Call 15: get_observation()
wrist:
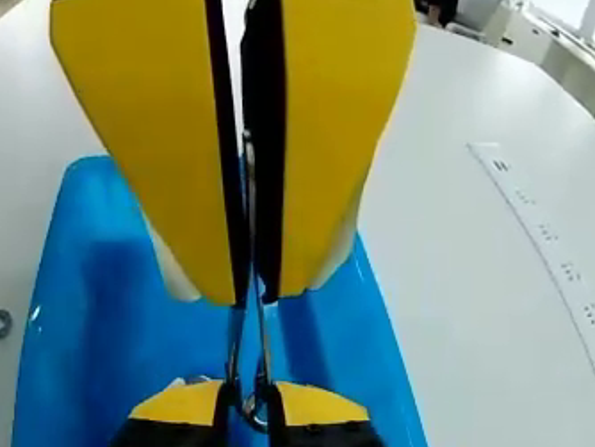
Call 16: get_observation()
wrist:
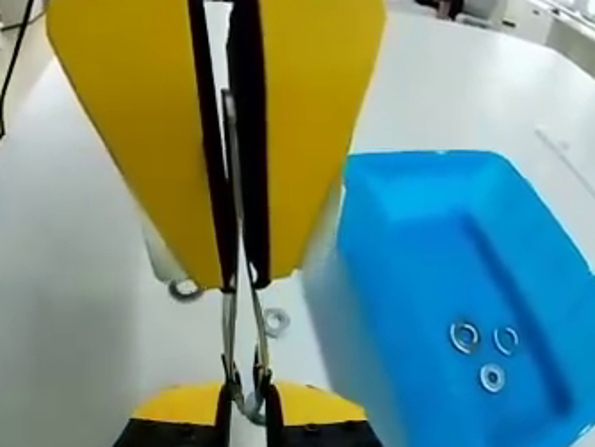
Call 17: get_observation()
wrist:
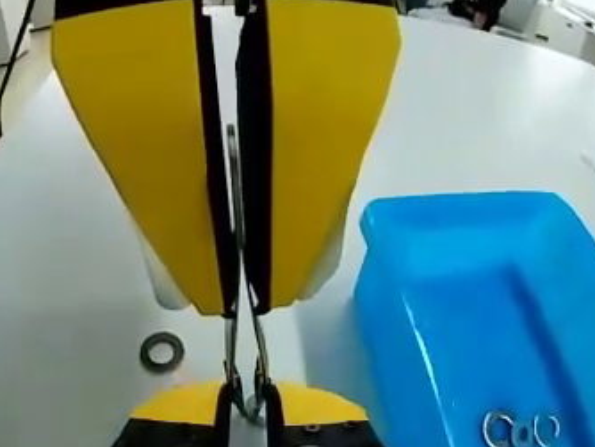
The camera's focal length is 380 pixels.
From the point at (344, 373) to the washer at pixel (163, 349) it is 3.0 inches.
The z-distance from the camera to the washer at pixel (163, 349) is 5.7 inches.
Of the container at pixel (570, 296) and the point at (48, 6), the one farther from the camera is the point at (48, 6).
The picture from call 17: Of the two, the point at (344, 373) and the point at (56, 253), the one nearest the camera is the point at (344, 373).
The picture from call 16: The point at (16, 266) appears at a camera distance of 6.8 inches.
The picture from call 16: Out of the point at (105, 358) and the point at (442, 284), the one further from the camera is the point at (442, 284).
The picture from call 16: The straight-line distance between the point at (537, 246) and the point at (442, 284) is 2.5 inches.
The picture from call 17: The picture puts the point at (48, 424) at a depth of 4.4 inches.
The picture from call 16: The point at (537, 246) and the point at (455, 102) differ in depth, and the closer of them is the point at (537, 246).
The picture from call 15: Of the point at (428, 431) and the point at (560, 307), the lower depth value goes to the point at (428, 431).
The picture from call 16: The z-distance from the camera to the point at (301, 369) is 6.5 inches.
